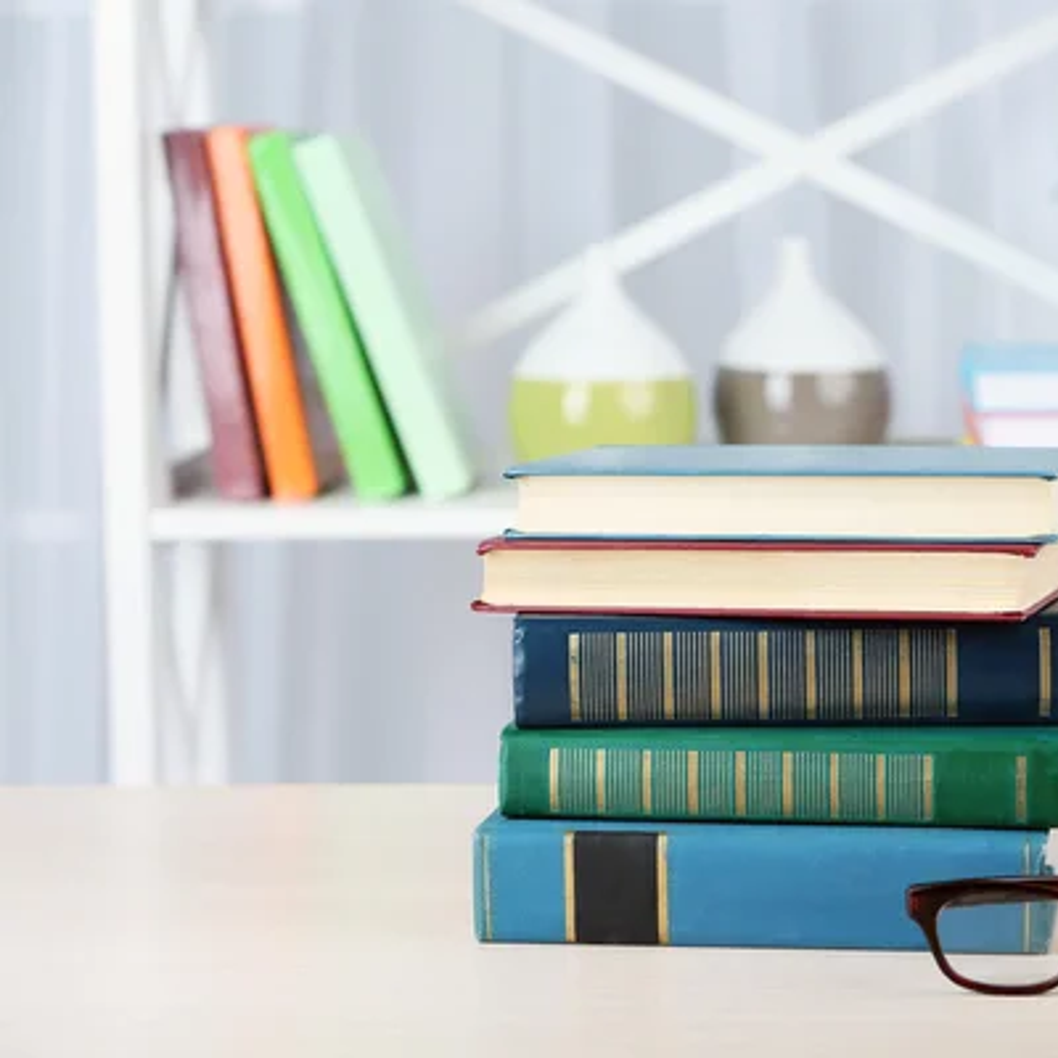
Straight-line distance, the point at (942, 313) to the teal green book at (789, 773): 4.7 feet.
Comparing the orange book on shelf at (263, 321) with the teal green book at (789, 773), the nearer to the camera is the teal green book.
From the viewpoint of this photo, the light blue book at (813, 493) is 4.1 feet away.
